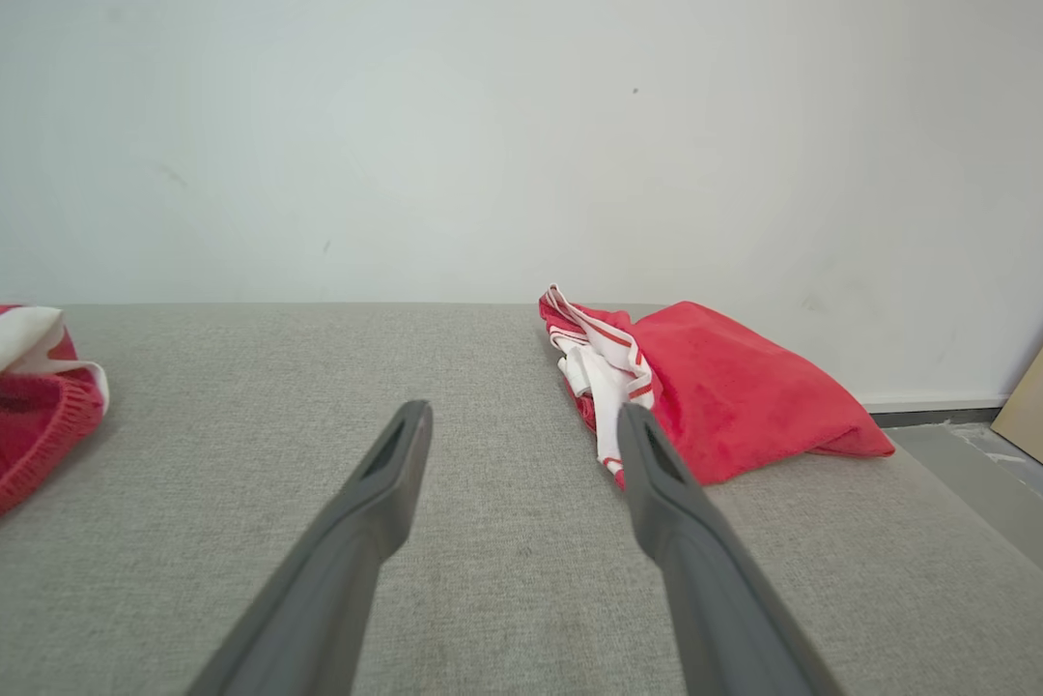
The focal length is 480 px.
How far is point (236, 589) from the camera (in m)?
0.18
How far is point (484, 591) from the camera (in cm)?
19.3
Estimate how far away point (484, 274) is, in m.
0.65
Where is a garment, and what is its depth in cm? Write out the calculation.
Position in the image: (747, 407)
Edge pixels: (567, 383), (873, 421)
Span in pixels = √((873 - 567)² + (421 - 383)²) = 308 px
Physical span ≈ 19.2 cm
Depth = focal length · physical span / span in pixels = 480 · 19.2 / 308 = 29.9 cm
